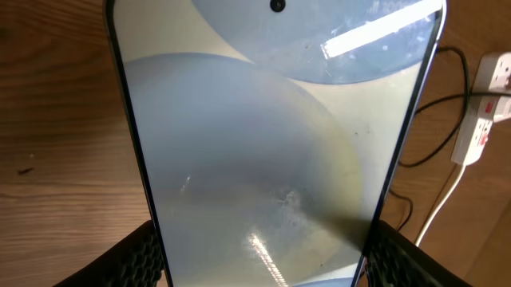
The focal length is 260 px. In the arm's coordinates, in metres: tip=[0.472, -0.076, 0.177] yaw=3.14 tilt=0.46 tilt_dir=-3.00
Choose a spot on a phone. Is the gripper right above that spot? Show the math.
Phone: at (272, 84)
Where the gripper would land: (253, 235)
Gap right in the image ≈ 0.000 m
Gap up in the image ≈ 0.057 m
Image right, in the arm's axes = (cos(yaw), sin(yaw)) = (cos(3.14), sin(3.14)) = (-1.000, 0.002)
Image up, in the arm's axes = (-sin(yaw), cos(yaw)) = (-0.002, -1.000)
Move = gap right × image right + gap up × image up = 0.000 × (-1.000, 0.002) + 0.057 × (-0.002, -1.000) = (0.000, -0.057) m
New position = tip + move = (0.472, -0.076) + (0.000, -0.057) = (0.472, -0.133) m
Distance to move = √(0.000² + (-0.057)²) = 0.057 m
Lined up (within 0.02 m)? 0.057 ≥ 0.02, so no
